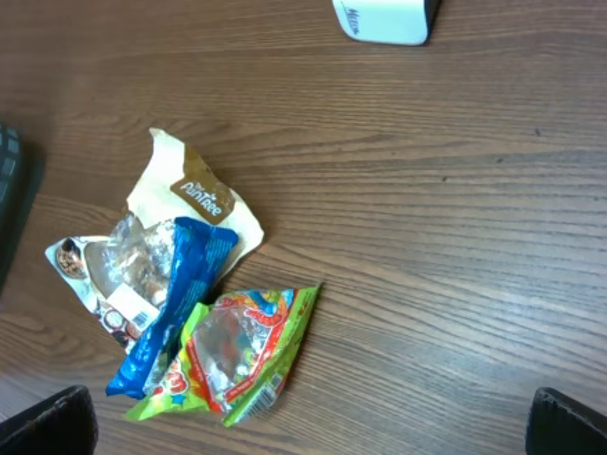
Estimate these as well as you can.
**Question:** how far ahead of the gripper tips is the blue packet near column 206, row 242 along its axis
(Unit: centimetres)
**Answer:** Something like 33.7 centimetres.

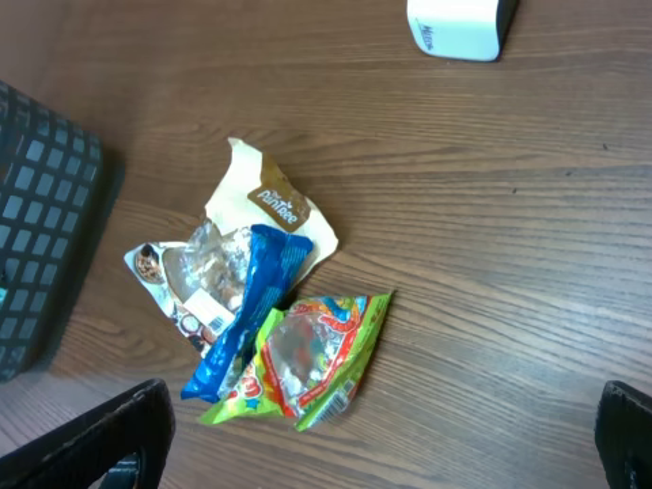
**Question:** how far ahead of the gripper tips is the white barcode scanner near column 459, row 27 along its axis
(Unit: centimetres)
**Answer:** Something like 37.4 centimetres.

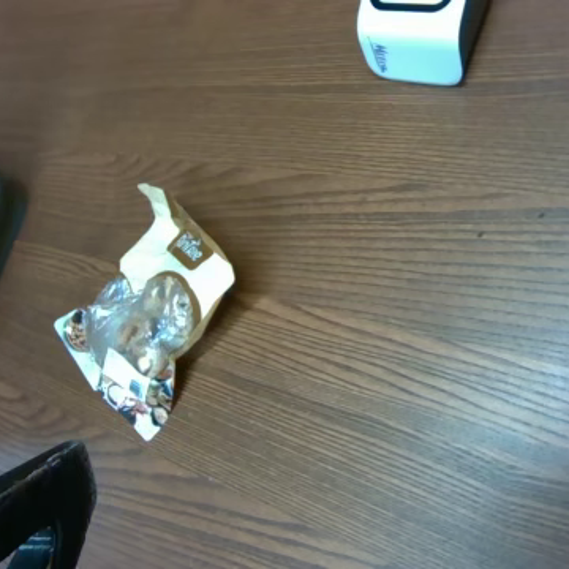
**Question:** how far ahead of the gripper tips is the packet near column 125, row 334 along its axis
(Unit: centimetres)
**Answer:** Something like 32.9 centimetres.

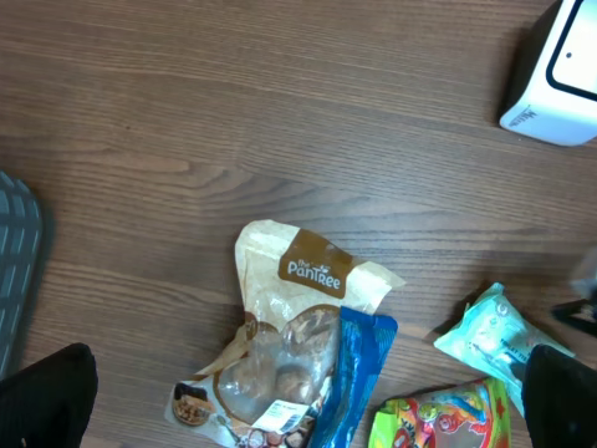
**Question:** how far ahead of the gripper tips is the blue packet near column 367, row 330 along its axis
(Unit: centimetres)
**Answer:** Something like 22.6 centimetres.

